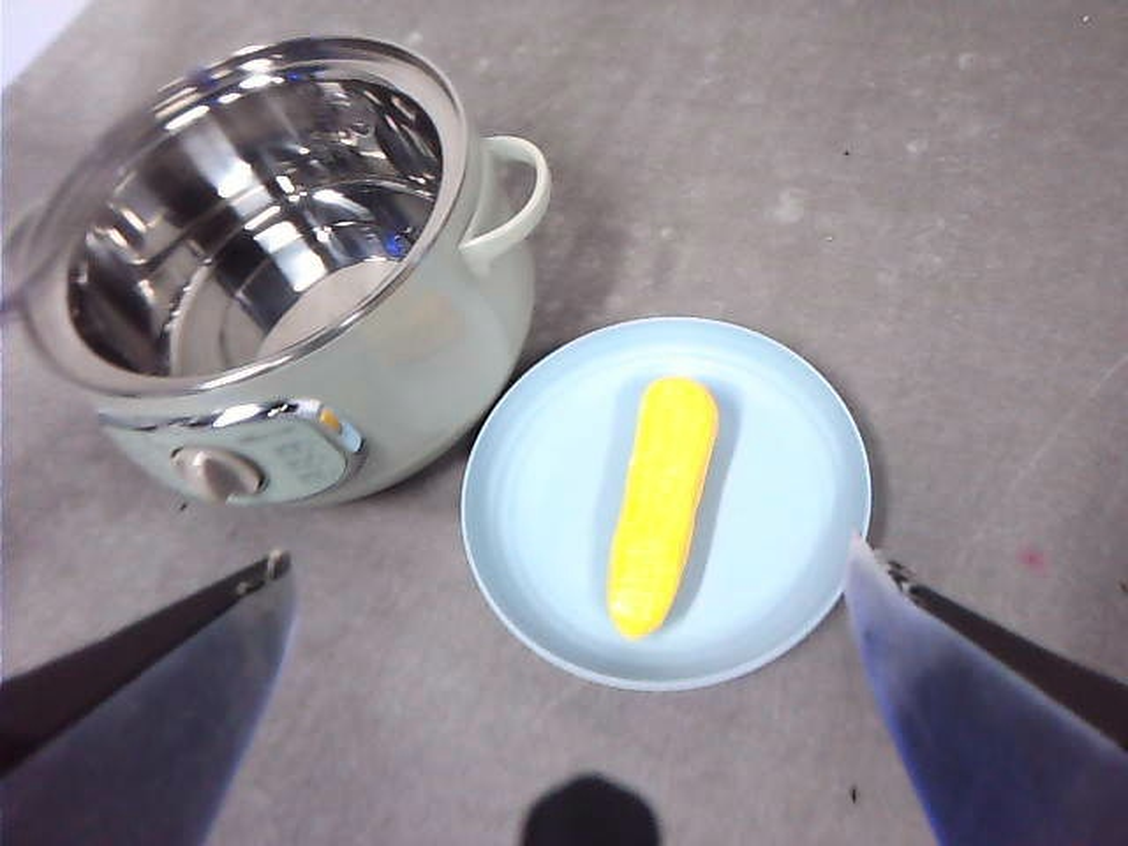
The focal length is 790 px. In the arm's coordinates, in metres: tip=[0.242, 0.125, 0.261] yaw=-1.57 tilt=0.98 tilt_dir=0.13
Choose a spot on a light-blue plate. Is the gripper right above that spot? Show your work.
Light-blue plate: pixel (785, 501)
Where the gripper would land: (680, 810)
Gap right in the picture ≈ 0.062 m
Gap up in the picture ≈ 0.135 m
Picture right, in the arm's axes = (cos(yaw), sin(yaw)) = (cos(-1.57), sin(-1.57)) = (0.001, -1.000)
Picture up, in the arm's axes = (-sin(yaw), cos(yaw)) = (1.000, 0.001)
Move = gap right × picture right + gap up × picture up = 0.062 × (0.001, -1.000) + 0.135 × (1.000, 0.001) = (0.135, -0.062) m
New position = tip + move = (0.242, 0.125) + (0.135, -0.062) = (0.377, 0.063) m
Length of the move = √(0.135² + (-0.062)²) = 0.149 m
Lined up (within 0.02 m)? 0.149 ≥ 0.02, so no
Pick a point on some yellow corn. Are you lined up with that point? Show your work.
Yellow corn: pixel (675, 430)
Where the gripper would land: (680, 810)
Gap right in the picture ≈ 0.013 m
Gap up in the picture ≈ 0.158 m
Picture right, in the arm's axes = (cos(yaw), sin(yaw)) = (cos(-1.57), sin(-1.57)) = (0.001, -1.000)
Picture up, in the arm's axes = (-sin(yaw), cos(yaw)) = (1.000, 0.001)
Move = gap right × picture right + gap up × picture up = 0.013 × (0.001, -1.000) + 0.158 × (1.000, 0.001) = (0.158, -0.013) m
New position = tip + move = (0.242, 0.125) + (0.158, -0.013) = (0.400, 0.112) m
Length of the move = √(0.158² + (-0.013)²) = 0.159 m
Lined up (within 0.02 m)? 0.159 ≥ 0.02, so no
